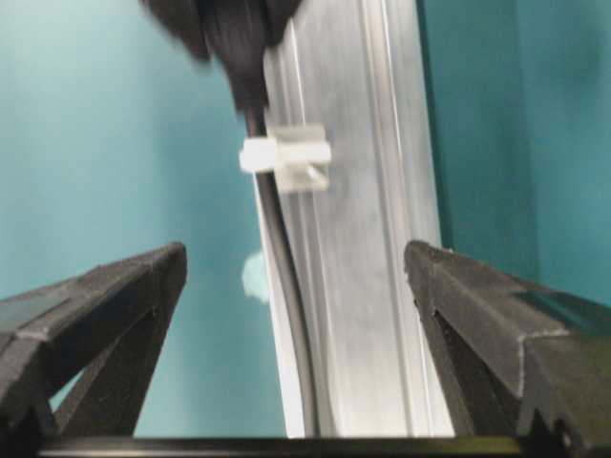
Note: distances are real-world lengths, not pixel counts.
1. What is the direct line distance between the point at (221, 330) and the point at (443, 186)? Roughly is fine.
10 cm
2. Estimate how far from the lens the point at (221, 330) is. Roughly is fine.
24 cm
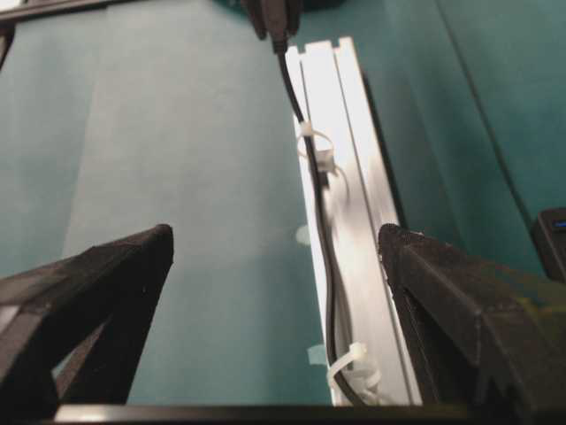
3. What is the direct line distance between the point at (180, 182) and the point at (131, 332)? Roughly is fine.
35 cm
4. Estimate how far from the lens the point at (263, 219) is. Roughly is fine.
43 cm
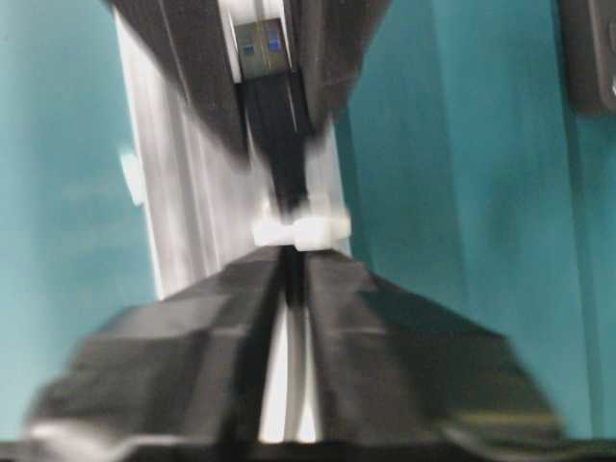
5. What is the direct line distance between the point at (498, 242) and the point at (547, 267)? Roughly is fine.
2 cm
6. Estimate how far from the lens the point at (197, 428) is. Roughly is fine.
8 cm
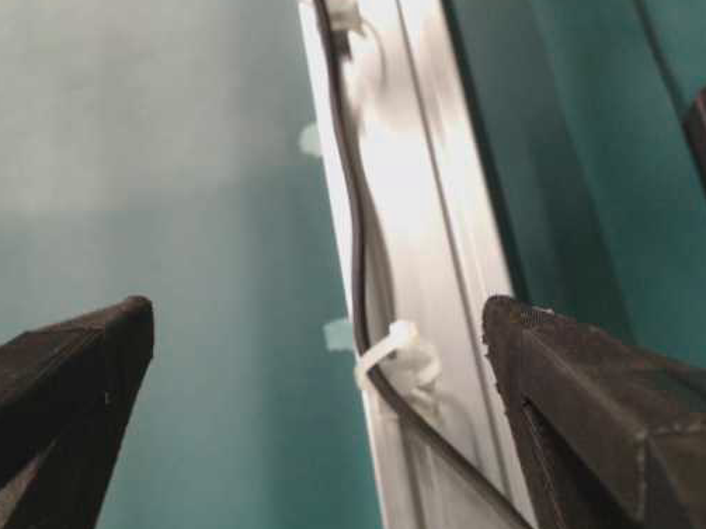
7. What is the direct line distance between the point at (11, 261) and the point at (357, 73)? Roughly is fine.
17 cm
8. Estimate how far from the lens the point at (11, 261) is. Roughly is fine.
39 cm
